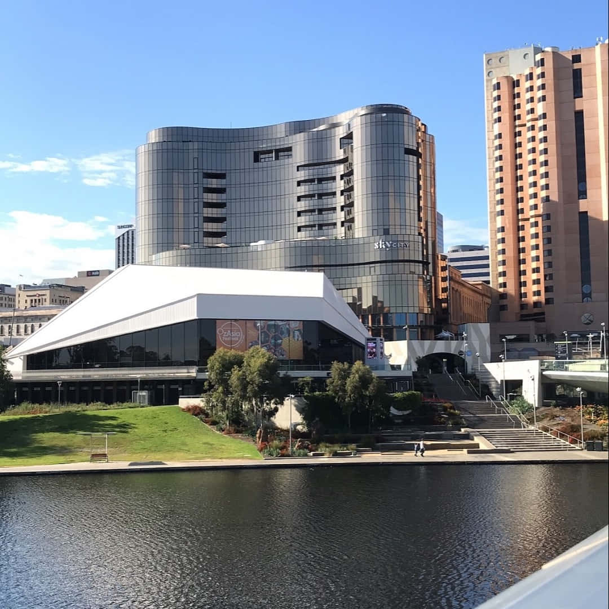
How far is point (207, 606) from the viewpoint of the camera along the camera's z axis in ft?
66.2

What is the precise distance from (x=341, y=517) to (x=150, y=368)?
42311 millimetres

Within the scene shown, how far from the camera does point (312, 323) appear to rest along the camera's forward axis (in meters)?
71.3

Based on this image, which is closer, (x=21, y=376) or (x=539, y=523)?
(x=539, y=523)

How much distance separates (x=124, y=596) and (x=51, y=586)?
2785 millimetres

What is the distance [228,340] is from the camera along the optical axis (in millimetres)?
69125

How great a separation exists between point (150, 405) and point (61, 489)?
30.6 meters

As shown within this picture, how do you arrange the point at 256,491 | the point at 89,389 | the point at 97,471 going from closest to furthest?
1. the point at 256,491
2. the point at 97,471
3. the point at 89,389

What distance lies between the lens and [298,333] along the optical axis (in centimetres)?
7075

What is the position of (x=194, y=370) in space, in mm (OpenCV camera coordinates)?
(-11115, 6680, 68125)

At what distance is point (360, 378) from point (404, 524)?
2746 centimetres

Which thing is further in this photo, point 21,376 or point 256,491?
point 21,376

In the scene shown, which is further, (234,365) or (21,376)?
(21,376)

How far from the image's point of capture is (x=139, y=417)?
59.9m

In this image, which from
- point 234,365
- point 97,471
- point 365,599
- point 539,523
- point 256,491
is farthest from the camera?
point 234,365

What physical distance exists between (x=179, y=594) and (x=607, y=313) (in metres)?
20.2

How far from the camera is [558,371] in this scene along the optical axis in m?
7.83

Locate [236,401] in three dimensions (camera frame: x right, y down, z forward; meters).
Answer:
(-5.70, 8.12, 56.72)

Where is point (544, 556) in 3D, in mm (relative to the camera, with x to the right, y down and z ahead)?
(8315, 8704, 23359)

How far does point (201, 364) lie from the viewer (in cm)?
6844

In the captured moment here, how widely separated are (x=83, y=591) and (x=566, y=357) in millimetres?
18268

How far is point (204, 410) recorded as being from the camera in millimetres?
62688

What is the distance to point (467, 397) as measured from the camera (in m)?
76.2
